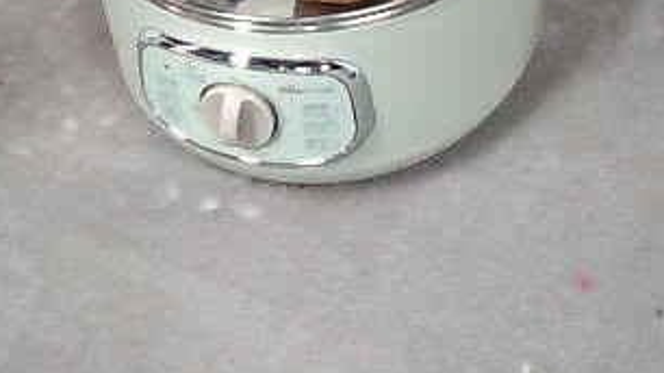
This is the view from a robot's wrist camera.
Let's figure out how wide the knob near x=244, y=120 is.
Looks like 3.9 cm.

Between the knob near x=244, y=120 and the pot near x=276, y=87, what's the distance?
Approximately 2.6 cm.

